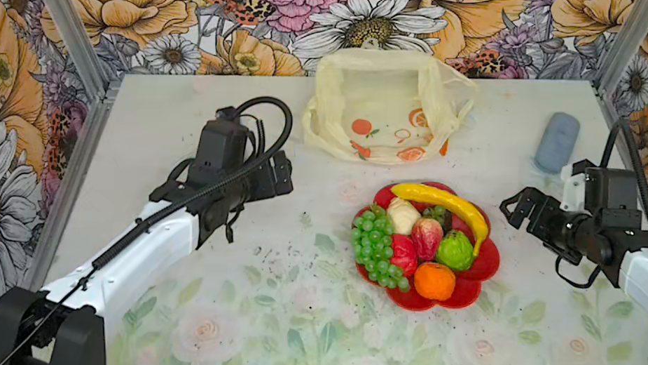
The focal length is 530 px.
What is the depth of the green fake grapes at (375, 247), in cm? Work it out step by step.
Edge pixels: (364, 208), (386, 286)
True size ≈ 13.6 cm
Size in pixels = √((386 − 364)² + (286 − 208)²) = 81 px
Depth = focal length × true size ÷ size in pixels = 530 × 13.6 ÷ 81 = 89.0 cm
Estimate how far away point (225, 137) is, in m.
0.673
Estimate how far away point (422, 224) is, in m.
0.899
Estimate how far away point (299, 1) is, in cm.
110.7
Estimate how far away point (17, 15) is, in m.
0.965
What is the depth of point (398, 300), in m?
0.862
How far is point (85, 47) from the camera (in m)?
1.165
